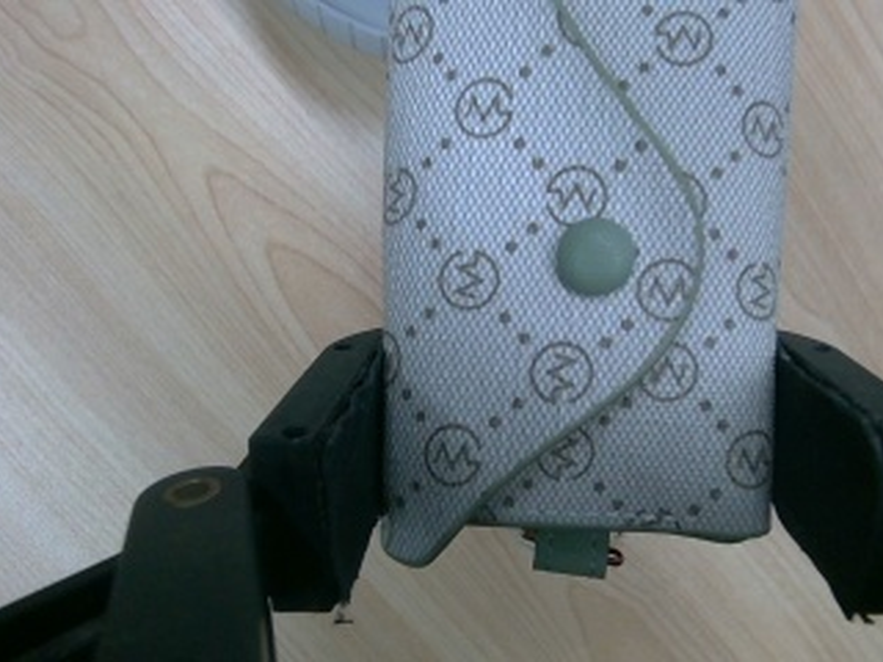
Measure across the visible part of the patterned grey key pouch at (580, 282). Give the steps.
Physical size ≈ 5.5 cm
Edges: (387, 282), (776, 282)
Size in pixels = 776 − 387 = 389 px
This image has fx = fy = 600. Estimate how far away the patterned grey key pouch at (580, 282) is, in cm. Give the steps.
Distance = focal length × physical size ÷ size in pixels = 600 × 5.5 ÷ 389 = 8.5 cm
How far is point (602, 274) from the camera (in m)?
0.081
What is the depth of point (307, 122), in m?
0.187
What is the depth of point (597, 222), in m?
0.081
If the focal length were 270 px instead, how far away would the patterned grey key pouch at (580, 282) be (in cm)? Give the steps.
Distance = focal length × physical size ÷ size in pixels = 270 × 5.5 ÷ 389 = 3.8 cm
